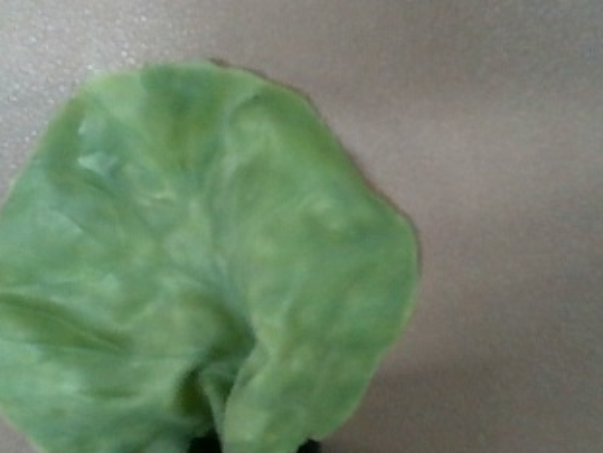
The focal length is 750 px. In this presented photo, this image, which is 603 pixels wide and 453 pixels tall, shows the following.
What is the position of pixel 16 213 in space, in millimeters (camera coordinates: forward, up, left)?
(139, 2, 53)

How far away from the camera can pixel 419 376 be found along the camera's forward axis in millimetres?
150

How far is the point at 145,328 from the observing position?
13.8cm

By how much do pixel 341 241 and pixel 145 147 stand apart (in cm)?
3.9

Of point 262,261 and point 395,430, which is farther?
point 395,430

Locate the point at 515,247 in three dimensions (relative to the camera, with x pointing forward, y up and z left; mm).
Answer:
(143, -4, -41)

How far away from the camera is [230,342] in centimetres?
13.8

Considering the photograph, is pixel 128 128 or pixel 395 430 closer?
pixel 128 128

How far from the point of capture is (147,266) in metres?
0.136

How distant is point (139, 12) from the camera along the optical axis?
0.137m

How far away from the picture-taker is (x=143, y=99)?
13.2 cm

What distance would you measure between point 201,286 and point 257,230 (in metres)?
0.016

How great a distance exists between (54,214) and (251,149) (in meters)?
0.038

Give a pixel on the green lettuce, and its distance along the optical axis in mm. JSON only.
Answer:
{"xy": [191, 305], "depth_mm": 137}

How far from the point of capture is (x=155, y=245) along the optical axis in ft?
0.444

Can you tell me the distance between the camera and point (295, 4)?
135 mm

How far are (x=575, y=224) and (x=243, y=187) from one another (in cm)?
6.3
